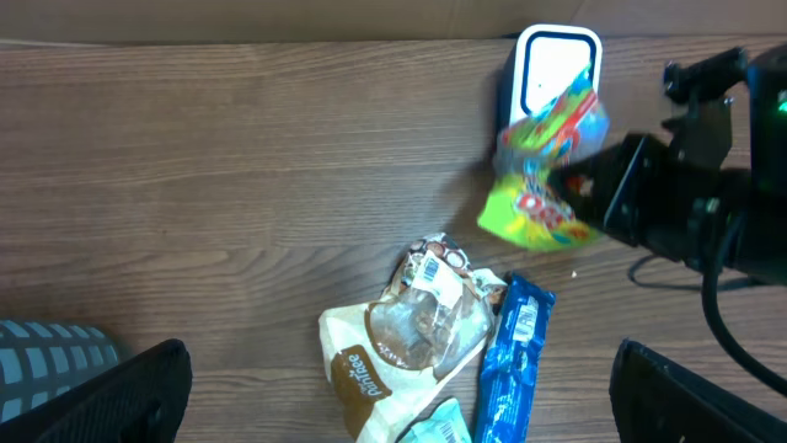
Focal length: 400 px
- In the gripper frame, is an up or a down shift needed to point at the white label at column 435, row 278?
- down
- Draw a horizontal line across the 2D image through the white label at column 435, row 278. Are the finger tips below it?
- yes
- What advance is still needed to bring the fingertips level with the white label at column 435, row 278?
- ~26.6 cm
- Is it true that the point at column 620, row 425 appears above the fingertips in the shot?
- no
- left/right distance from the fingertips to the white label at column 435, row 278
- 4.0 cm right
